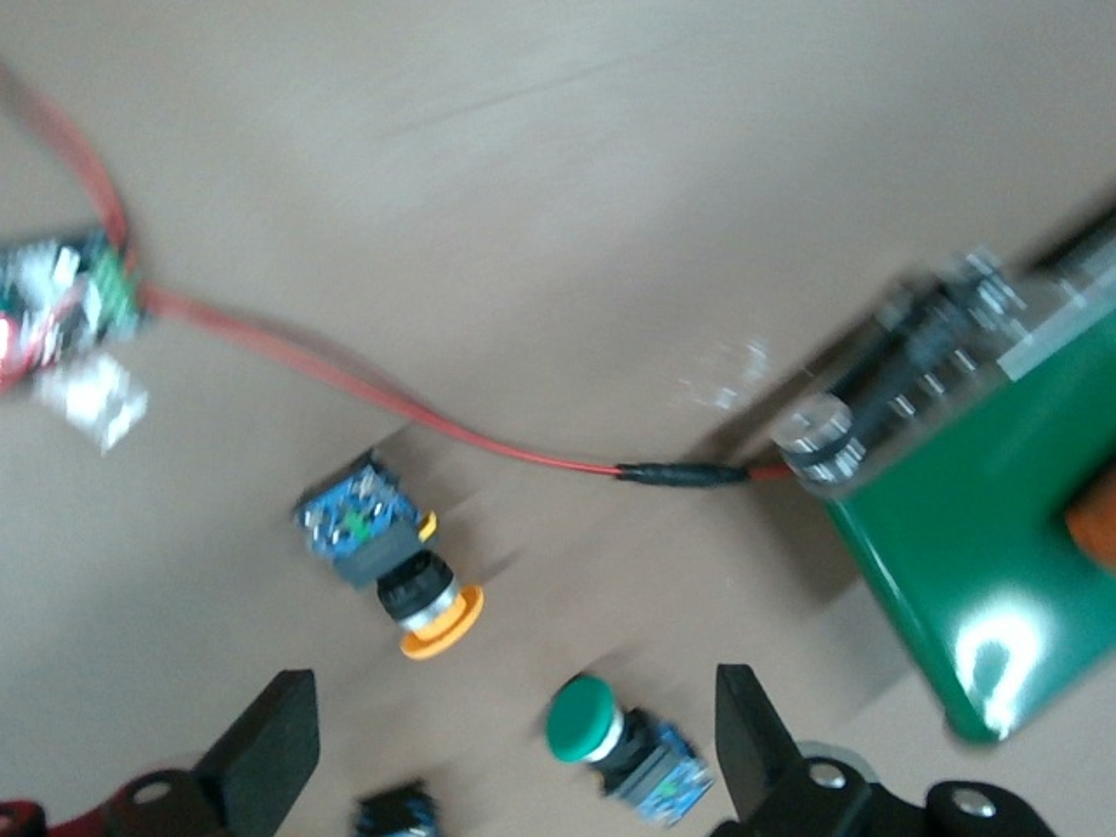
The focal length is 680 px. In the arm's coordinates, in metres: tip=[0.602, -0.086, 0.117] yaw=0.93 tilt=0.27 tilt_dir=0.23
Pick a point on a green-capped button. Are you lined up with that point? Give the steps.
Green-capped button: pixel (583, 710)
Spot straight below the gripper: (475, 498)
Offset right in the picture: about 0.041 m
Offset up in the picture: about -0.097 m
Picture right, in the arm's axes = (cos(yaw), sin(yaw)) = (cos(0.93), sin(0.93)) = (0.598, 0.802)
Picture up, in the arm's axes = (-sin(yaw), cos(yaw)) = (-0.802, 0.598)
Move = offset right * picture right + offset up * picture up = 0.041 * (0.598, 0.802) + (-0.097) * (-0.802, 0.598) = (0.102, -0.025) m
Goal = tip + move = (0.602, -0.086) + (0.102, -0.025) = (0.704, -0.111) m
Length of the move = sqrt(0.102^2 + (-0.025)^2) = 0.105 m
Lined up (within 0.02 m)? 0.105 >= 0.02, so no
